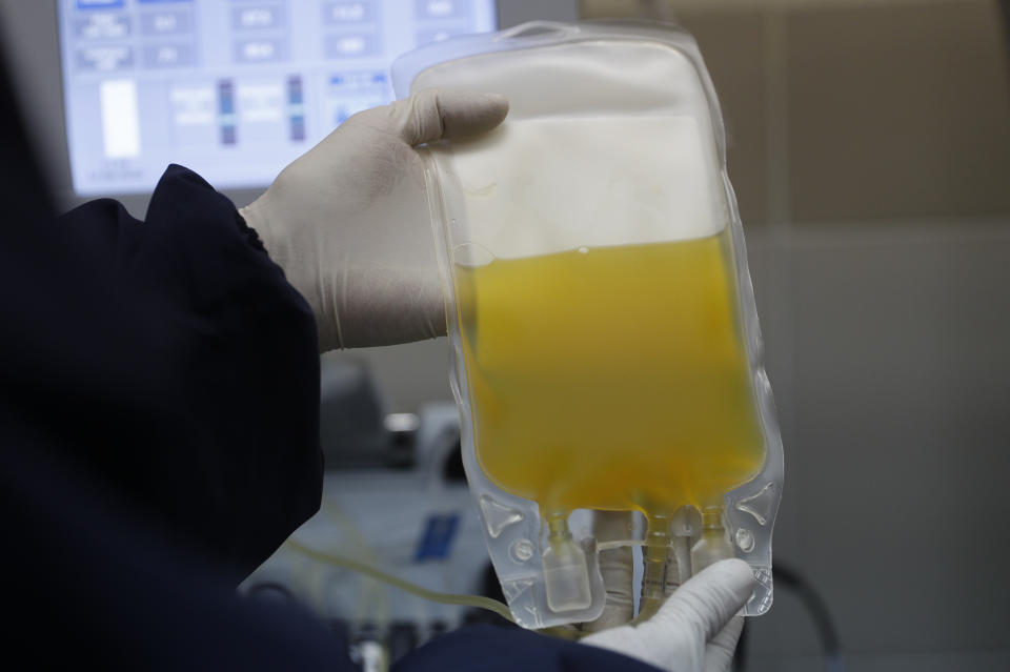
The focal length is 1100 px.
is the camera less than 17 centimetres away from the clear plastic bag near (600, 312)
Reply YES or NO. NO
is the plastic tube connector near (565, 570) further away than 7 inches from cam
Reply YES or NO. YES
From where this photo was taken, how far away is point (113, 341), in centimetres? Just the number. 27.6
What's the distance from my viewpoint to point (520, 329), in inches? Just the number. 14.4
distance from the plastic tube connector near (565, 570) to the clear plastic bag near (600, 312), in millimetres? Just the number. 92
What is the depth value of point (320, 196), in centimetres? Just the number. 43.5
